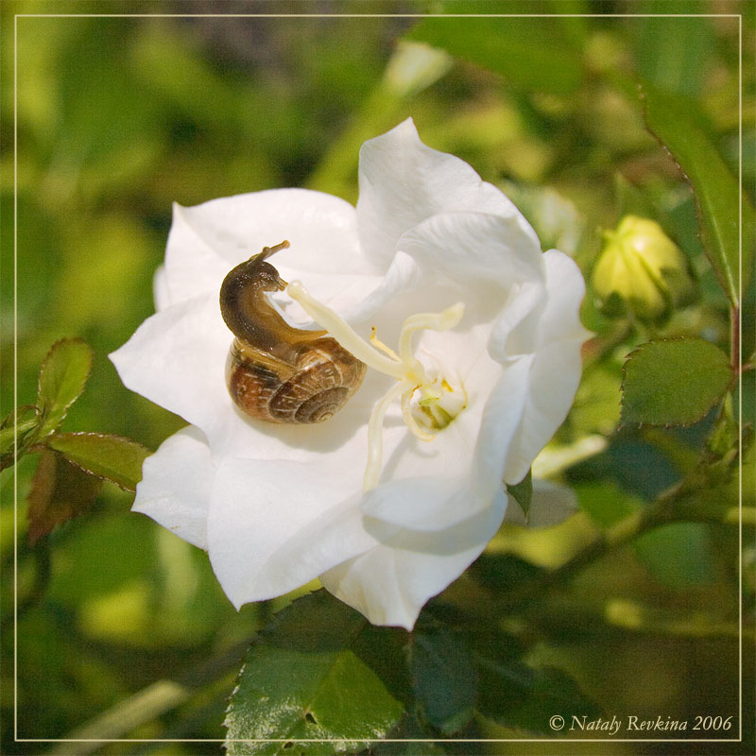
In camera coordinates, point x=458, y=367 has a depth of 161 millimetres.
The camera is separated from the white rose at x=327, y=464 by 156 millimetres.
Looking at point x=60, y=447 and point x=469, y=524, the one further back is point x=60, y=447.
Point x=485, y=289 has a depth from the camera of 152 millimetres.
